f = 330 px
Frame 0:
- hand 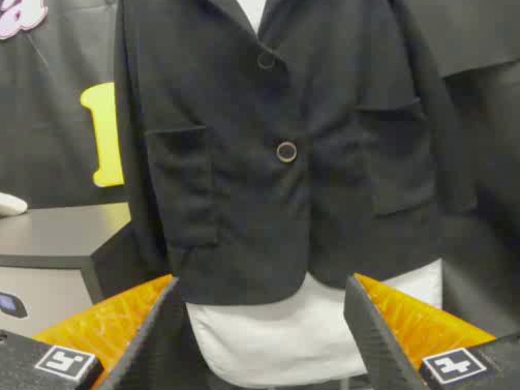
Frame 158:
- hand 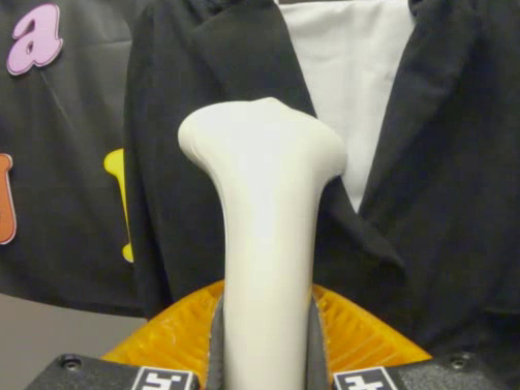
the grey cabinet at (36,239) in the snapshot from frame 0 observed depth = 32.9 centimeters
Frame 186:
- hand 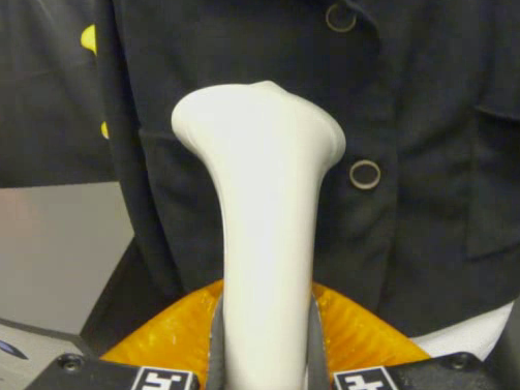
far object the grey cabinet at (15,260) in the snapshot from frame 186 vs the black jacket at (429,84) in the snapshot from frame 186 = the grey cabinet
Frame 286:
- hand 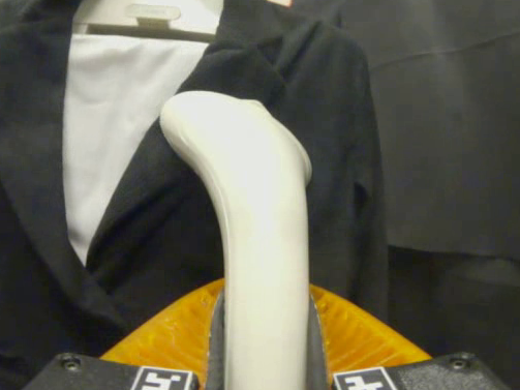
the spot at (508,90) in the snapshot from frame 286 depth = 34.8 centimeters
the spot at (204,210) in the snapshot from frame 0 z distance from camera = 35.8 centimeters
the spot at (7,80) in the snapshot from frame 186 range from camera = 61.6 centimeters
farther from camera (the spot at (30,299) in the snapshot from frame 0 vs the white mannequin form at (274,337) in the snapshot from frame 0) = the white mannequin form at (274,337) in the snapshot from frame 0
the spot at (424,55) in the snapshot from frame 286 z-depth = 48.8 centimeters
